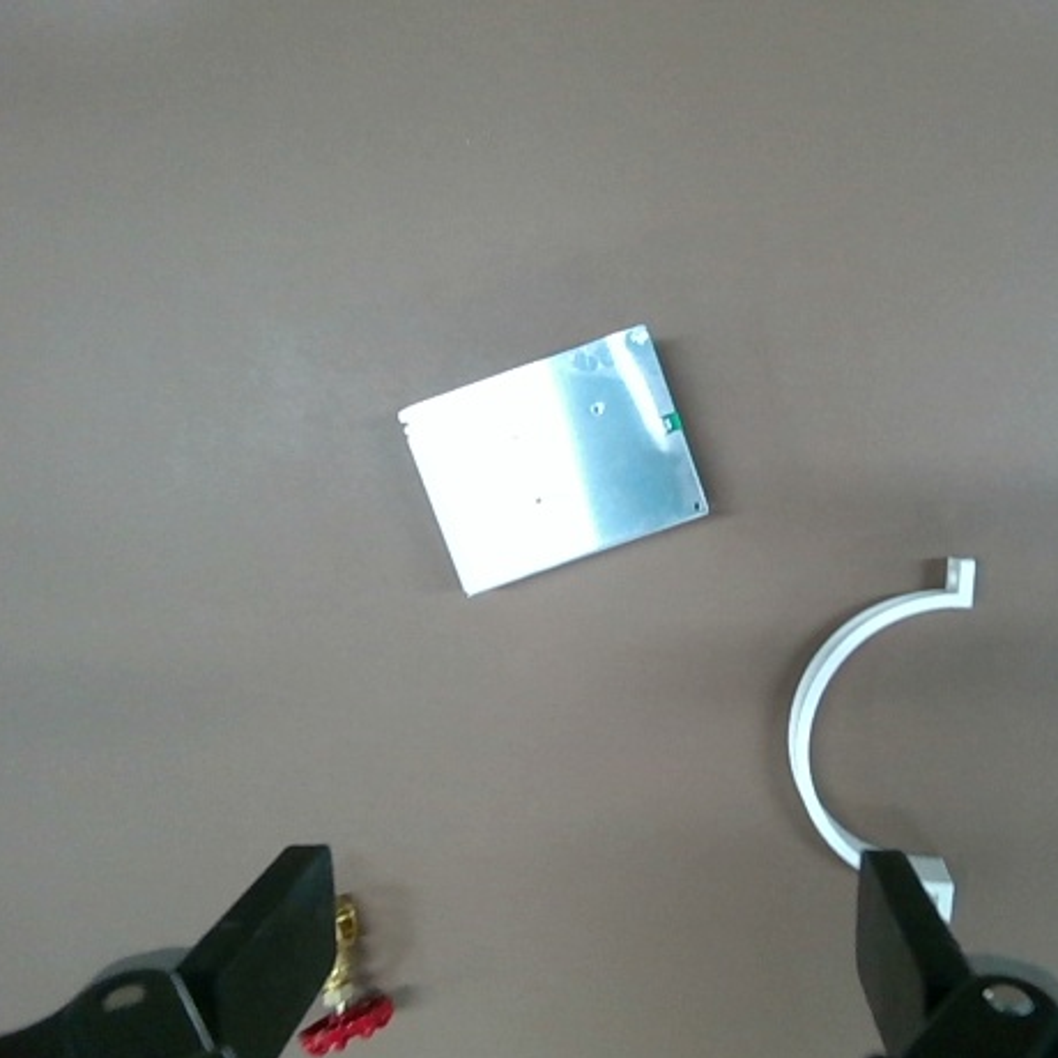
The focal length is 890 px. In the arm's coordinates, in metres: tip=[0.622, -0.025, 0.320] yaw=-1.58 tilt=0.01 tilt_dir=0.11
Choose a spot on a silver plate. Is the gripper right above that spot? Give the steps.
Silver plate: at (555, 461)
Going straight down, the gripper lands at: (634, 629)
Offset right in the image ≈ -0.037 m
Offset up in the image ≈ 0.091 m
Image right, in the arm's axes = (cos(yaw), sin(yaw)) = (cos(-1.58), sin(-1.58)) = (-0.009, -1.000)
Image up, in the arm's axes = (-sin(yaw), cos(yaw)) = (1.000, -0.009)
Move = offset right × image right + offset up × image up = -0.037 × (-0.009, -1.000) + 0.091 × (1.000, -0.009) = (0.091, 0.036) m
Goal = tip + move = (0.622, -0.025) + (0.091, 0.036) = (0.713, 0.011) m
Distance to move = √(0.091² + 0.036²) = 0.098 m
Lined up (within 0.02 m)? 0.098 ≥ 0.02, so no
